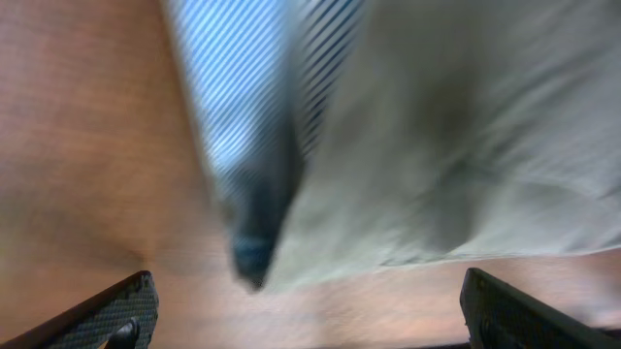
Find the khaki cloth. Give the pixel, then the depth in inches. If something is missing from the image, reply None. 456,145, 4 in
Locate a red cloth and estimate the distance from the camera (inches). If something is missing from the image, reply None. None
